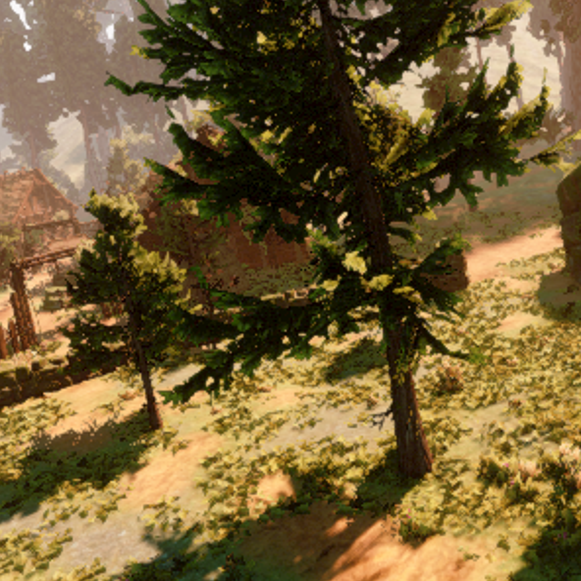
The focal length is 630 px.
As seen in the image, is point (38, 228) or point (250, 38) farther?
point (38, 228)

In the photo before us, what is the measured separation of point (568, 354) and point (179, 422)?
10341 mm

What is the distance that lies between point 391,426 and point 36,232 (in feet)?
139

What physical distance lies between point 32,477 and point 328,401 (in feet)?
23.3

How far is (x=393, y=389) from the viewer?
13.0 metres

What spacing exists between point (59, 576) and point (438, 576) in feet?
23.3

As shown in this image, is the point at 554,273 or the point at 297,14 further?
the point at 554,273

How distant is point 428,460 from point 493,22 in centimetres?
874

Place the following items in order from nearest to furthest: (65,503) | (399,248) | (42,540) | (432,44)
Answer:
(432,44) < (42,540) < (65,503) < (399,248)

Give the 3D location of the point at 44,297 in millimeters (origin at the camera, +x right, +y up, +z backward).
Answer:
(-13506, -39, -39550)

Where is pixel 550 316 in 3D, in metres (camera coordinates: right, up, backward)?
(8.25, -0.86, -19.05)

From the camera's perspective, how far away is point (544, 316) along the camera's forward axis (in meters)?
19.3

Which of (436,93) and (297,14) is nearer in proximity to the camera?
(297,14)

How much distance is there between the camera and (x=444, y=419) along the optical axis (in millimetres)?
14824

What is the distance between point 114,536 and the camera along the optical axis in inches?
557

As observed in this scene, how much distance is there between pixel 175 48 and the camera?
10.0 m

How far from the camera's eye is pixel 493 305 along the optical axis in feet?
71.4

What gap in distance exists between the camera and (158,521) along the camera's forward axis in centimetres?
1426

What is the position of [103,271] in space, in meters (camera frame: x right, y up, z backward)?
(-4.38, 0.58, -16.55)

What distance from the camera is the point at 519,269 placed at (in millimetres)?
26584

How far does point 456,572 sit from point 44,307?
3007 centimetres

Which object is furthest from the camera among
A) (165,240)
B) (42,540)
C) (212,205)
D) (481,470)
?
(165,240)

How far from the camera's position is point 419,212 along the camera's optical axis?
1364 centimetres
